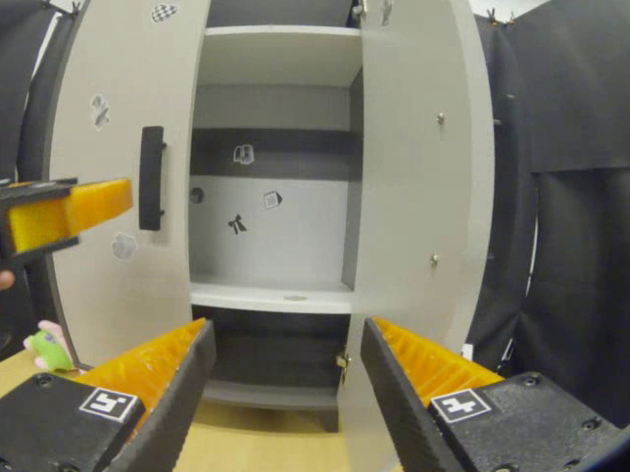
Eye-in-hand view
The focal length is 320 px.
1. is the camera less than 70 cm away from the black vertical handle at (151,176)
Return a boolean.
true
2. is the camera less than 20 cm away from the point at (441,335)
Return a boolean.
true
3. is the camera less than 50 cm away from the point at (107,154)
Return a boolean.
true
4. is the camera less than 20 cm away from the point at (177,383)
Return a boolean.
true
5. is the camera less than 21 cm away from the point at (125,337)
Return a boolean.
false
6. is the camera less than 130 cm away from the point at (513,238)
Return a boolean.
true
